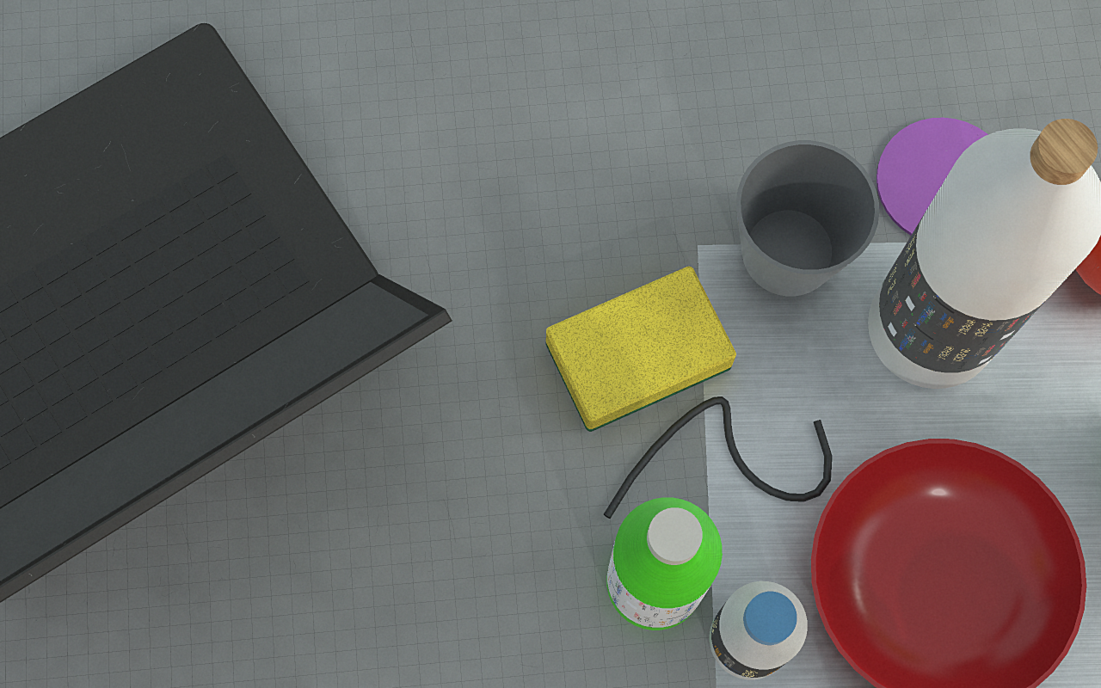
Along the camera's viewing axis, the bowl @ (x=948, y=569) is 1115 millimeters out.
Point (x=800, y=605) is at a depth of 1035 millimeters.
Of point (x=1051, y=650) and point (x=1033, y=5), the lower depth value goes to point (x=1051, y=650).
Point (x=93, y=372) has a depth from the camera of 1140 millimeters.
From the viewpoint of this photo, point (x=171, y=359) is 1143 millimeters away.
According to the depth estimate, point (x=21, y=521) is 1035 millimeters from the camera.
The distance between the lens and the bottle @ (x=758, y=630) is 999 millimeters.
